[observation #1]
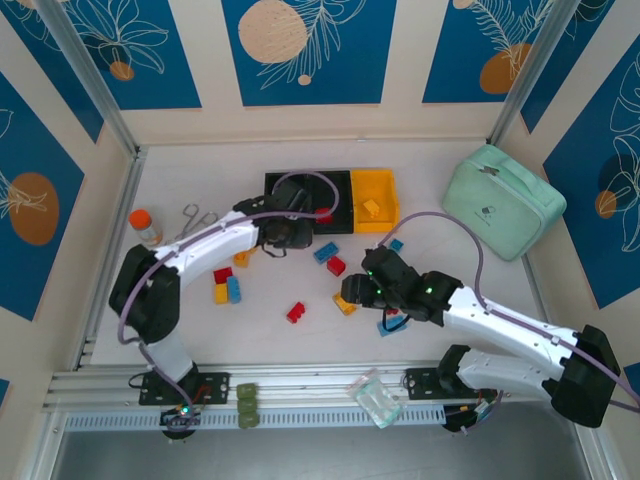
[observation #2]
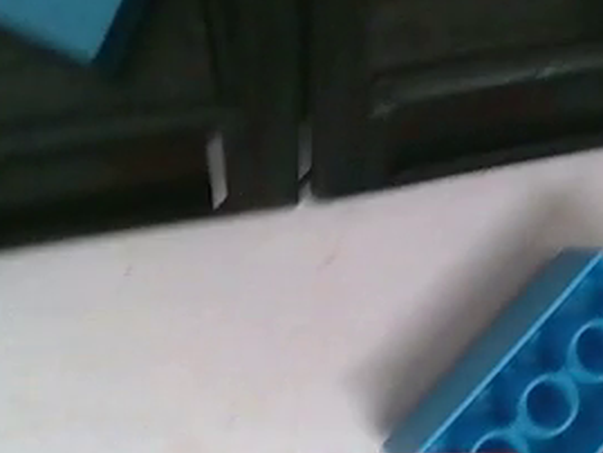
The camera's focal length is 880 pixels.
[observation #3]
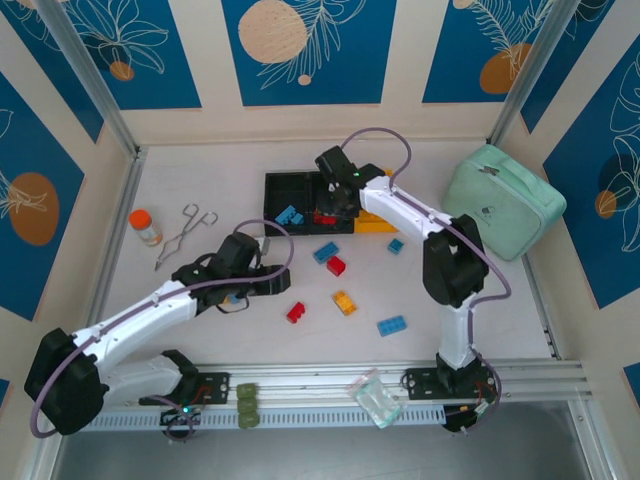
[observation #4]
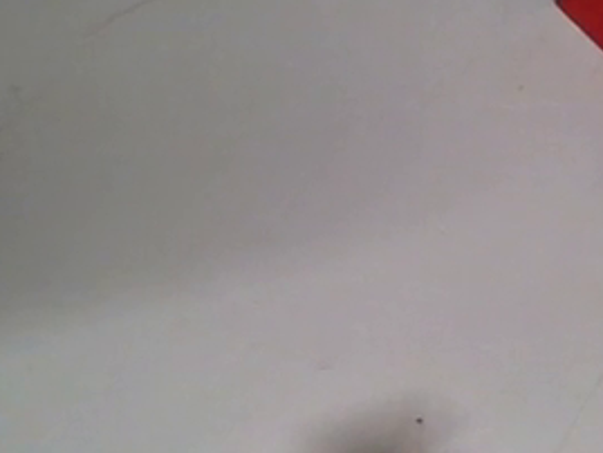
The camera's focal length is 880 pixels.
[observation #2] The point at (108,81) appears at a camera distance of 19.1 centimeters.
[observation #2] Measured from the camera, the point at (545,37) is 20.2 centimeters away.
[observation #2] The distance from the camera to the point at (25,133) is 14.9 centimeters.
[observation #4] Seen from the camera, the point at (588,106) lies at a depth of 23.3 centimeters.
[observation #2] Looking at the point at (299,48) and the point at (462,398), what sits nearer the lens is the point at (299,48).
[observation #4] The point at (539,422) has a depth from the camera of 22.4 centimeters.
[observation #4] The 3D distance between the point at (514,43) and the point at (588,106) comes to 2.8 centimeters.
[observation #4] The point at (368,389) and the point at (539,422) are 5.1 centimeters apart.
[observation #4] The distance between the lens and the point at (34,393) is 17.9 centimeters.
